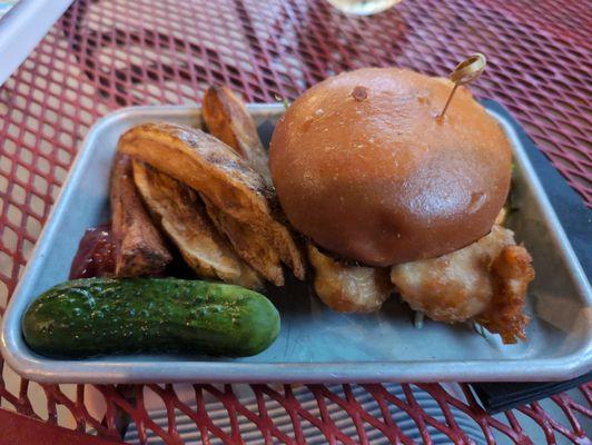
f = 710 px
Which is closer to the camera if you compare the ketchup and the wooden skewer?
The wooden skewer
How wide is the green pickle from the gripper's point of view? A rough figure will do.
0.03m
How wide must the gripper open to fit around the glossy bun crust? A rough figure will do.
0.10m
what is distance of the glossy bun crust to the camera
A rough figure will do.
0.29m
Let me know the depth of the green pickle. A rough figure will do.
0.30m
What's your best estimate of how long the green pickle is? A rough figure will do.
0.11m
